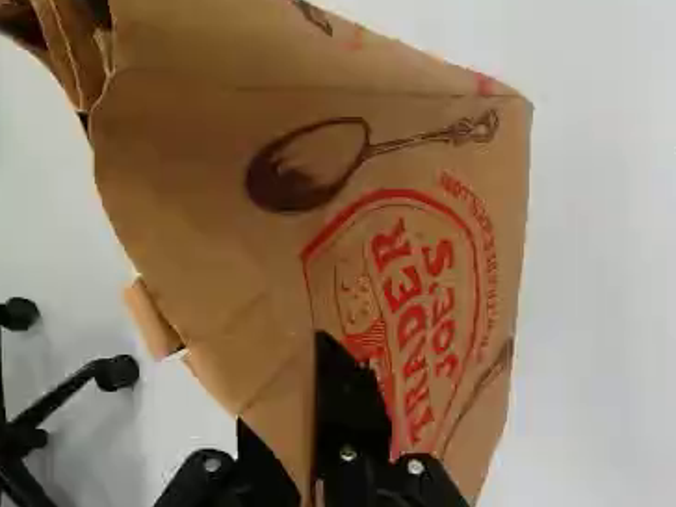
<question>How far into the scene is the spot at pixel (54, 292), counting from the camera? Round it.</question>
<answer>Roughly 104 cm</answer>
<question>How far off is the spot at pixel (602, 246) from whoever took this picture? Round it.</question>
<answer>Roughly 61 cm</answer>
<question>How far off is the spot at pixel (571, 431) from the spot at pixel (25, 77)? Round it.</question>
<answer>Roughly 149 cm</answer>
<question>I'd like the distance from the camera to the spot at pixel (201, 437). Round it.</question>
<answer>Roughly 83 cm</answer>
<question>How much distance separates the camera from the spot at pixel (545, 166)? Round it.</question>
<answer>Roughly 65 cm</answer>
